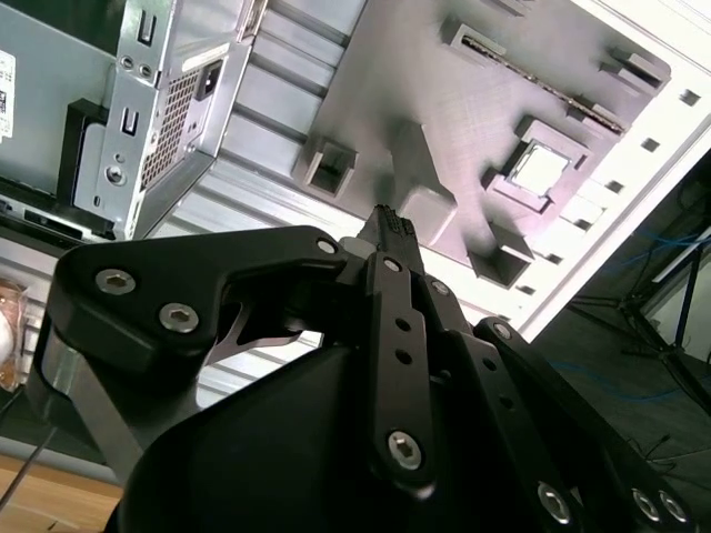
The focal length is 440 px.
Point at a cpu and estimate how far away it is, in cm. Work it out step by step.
Location: (541, 169)
Edges: (525, 189), (549, 150)
Apparent size = sqrt((549 - 525)**2 + (189 - 150)**2) = 46 px
Actual size ~ 3.4 cm
Depth = focal length * actual size / apparent size = 440 * 3.4 / 46 = 32.5 cm
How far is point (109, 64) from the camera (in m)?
0.180
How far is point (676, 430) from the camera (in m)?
1.809
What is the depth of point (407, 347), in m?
0.089
